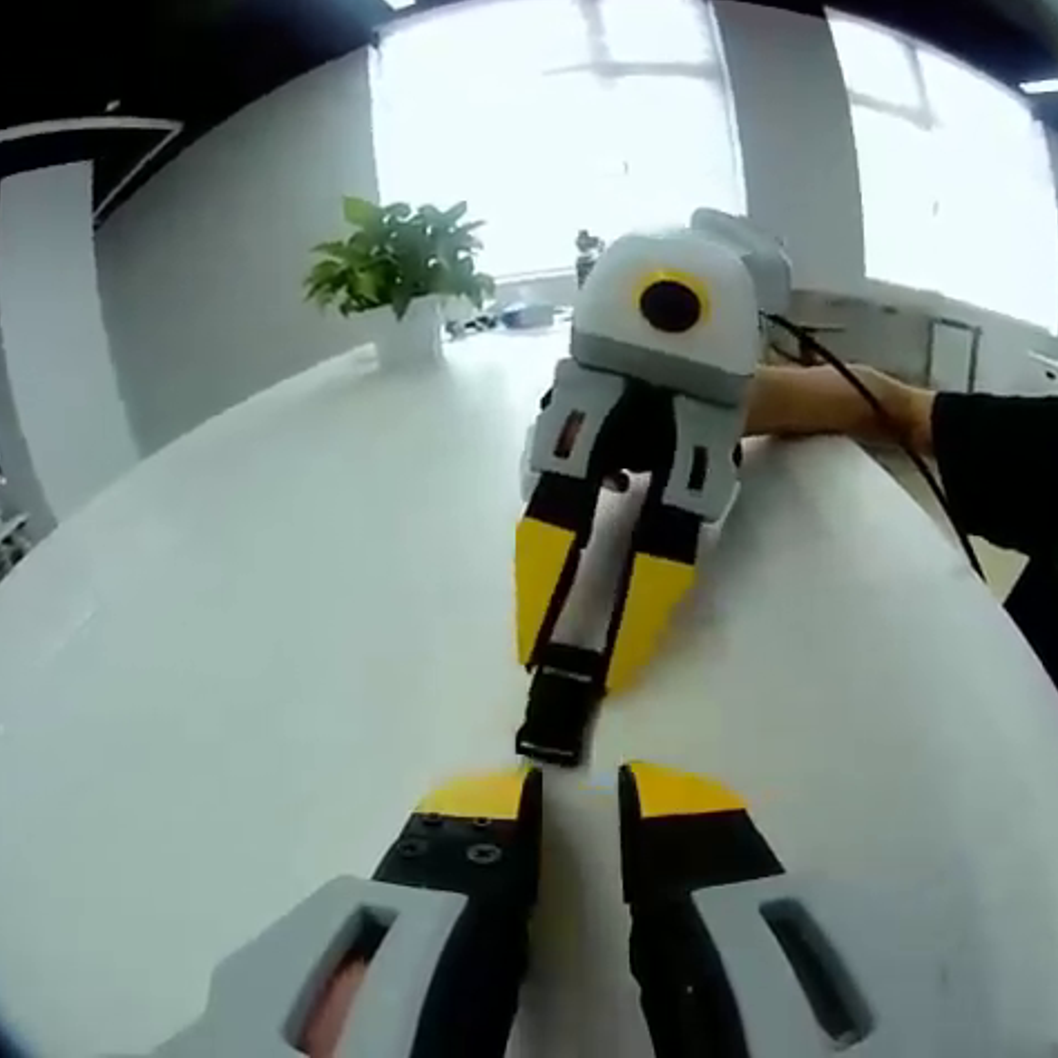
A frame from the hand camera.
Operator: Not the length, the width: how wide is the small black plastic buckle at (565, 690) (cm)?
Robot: About 1.9cm, judging by the image.
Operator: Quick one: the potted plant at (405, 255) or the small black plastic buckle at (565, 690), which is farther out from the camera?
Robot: It would be the potted plant.
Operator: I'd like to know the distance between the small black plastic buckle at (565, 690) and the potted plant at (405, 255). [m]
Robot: Roughly 0.863m.
